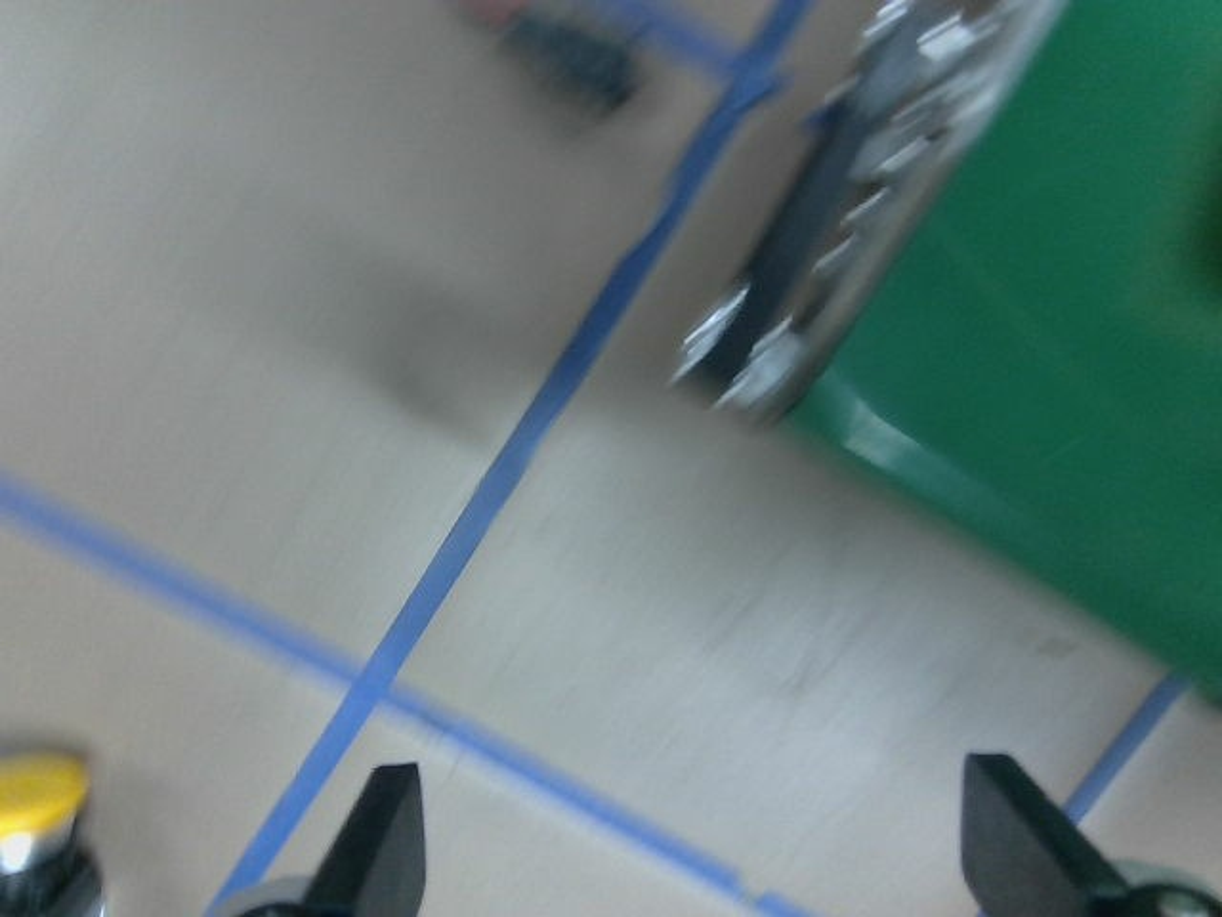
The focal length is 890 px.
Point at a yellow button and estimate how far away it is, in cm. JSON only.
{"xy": [44, 788], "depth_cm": 28.9}
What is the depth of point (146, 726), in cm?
29.8
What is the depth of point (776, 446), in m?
0.291
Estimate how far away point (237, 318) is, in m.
0.274
